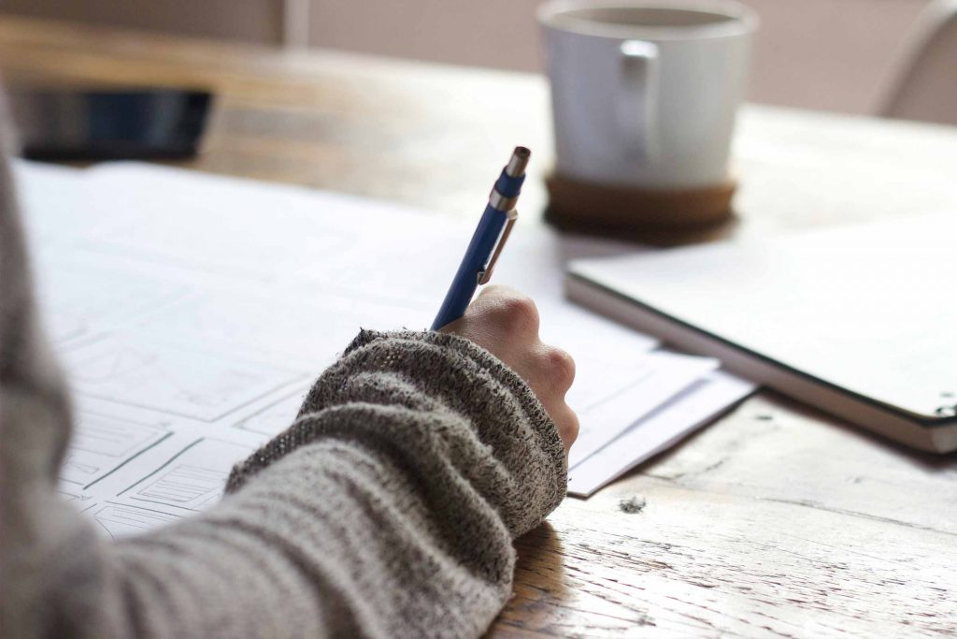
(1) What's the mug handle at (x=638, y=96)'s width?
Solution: 1.8 cm
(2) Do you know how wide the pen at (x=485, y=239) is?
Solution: 1.0 cm
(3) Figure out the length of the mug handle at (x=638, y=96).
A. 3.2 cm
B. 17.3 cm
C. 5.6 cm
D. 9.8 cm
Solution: C
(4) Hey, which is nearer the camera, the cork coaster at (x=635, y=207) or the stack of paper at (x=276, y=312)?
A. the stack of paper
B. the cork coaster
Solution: A
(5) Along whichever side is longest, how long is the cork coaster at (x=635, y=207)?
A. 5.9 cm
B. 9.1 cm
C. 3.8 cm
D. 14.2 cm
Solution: B
